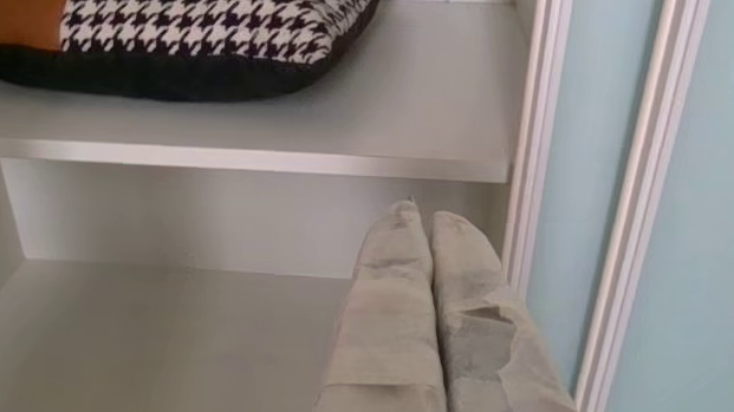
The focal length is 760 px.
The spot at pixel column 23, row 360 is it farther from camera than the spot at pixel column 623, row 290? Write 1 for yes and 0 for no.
1

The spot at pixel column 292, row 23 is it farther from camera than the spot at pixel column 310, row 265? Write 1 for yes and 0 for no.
0

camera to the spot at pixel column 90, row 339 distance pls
That's 111.0 cm.

